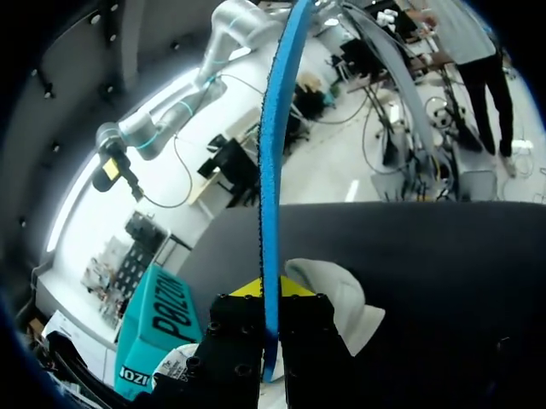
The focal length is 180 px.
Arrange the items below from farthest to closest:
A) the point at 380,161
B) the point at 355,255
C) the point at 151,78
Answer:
the point at 151,78 > the point at 380,161 > the point at 355,255

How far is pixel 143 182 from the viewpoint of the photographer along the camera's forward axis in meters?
2.333

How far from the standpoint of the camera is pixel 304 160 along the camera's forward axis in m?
2.573

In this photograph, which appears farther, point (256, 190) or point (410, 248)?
point (256, 190)

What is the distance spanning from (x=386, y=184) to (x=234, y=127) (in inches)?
123.43

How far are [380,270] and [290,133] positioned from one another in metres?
3.537

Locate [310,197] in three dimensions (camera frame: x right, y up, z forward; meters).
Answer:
(0.368, 0.129, 1.849)

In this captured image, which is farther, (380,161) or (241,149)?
(241,149)

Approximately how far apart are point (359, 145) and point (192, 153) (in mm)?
2613

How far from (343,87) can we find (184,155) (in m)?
4.315

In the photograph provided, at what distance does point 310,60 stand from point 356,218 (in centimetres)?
483.4

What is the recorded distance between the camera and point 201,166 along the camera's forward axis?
8.827 feet

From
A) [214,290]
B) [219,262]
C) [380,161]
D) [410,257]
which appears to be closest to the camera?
[410,257]

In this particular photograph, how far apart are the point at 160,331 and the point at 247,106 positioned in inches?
157.69

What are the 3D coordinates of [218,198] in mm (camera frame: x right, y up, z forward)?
(-989, 205, 3079)

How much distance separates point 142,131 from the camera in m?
0.409

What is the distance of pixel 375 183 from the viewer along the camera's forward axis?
919 millimetres

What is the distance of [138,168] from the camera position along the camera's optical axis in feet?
7.483

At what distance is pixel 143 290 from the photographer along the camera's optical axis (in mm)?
483

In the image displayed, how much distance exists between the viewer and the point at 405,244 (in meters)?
0.185

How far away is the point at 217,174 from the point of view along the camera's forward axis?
250.7 centimetres

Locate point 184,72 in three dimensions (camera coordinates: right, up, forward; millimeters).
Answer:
(-1637, 2509, 2247)

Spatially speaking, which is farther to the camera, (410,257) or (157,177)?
(157,177)
